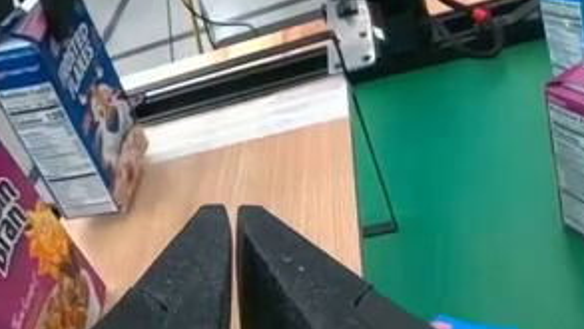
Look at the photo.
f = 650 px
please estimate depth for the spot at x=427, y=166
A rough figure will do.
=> 57 cm
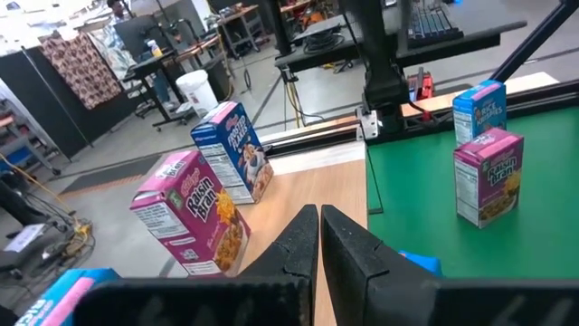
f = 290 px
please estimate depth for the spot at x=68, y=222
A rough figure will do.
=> 274 cm
